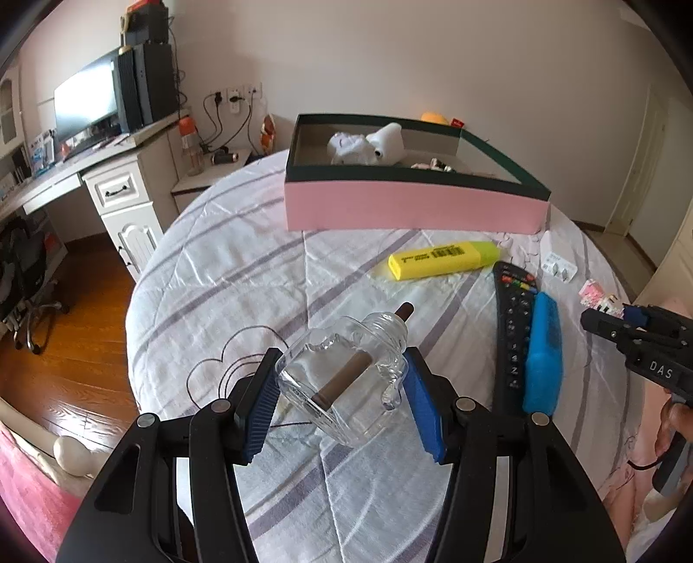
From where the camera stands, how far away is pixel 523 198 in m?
0.212

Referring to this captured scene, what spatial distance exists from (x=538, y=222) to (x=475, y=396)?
229mm

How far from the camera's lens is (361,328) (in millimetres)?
111

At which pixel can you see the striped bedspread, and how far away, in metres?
[226, 276], 0.176 metres

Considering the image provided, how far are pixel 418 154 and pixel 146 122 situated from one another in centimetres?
101.2

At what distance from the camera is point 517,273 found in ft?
0.608

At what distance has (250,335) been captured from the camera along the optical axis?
0.478ft

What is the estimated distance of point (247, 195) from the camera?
0.848ft

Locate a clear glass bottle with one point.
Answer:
(347,380)

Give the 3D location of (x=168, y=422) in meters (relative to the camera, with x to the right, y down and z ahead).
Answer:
(-0.058, 0.046, 0.067)

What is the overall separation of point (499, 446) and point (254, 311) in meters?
0.144

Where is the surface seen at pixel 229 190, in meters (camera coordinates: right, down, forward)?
(-0.124, -0.105, 0.269)

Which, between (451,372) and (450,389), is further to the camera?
(451,372)

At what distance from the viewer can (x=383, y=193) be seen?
0.204 meters

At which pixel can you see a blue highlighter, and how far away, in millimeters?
(543, 354), 108 millimeters

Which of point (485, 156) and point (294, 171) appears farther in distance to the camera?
point (485, 156)

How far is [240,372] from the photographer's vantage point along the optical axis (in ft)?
0.424

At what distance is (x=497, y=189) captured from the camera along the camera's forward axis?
0.675 feet

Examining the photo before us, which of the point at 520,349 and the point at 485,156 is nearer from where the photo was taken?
the point at 520,349

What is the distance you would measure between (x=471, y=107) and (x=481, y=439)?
1583mm
